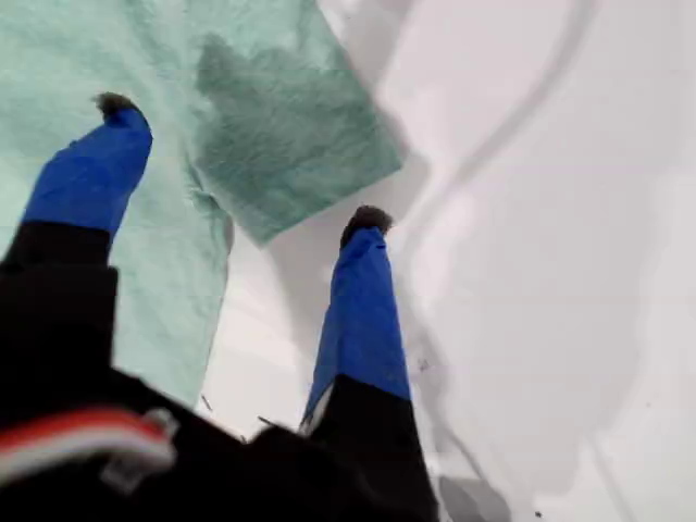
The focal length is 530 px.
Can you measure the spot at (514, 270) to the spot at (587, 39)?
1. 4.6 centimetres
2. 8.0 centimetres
2.
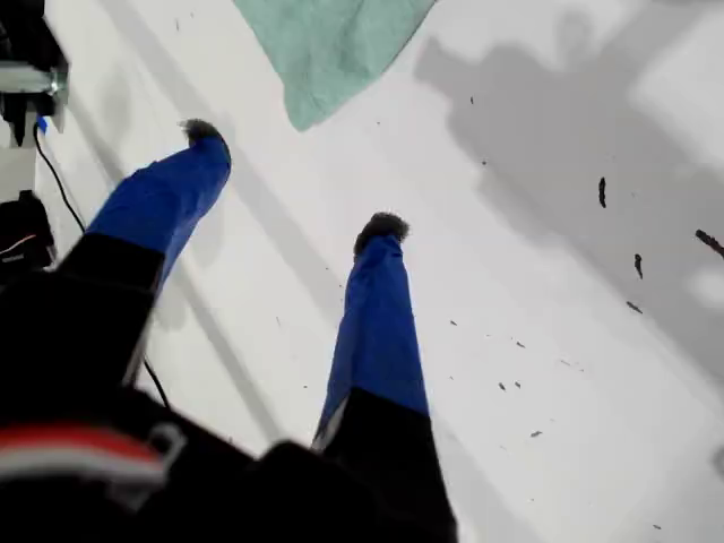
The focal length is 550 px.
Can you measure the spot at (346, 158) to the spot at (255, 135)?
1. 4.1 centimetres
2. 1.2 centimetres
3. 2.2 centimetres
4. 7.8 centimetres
4.
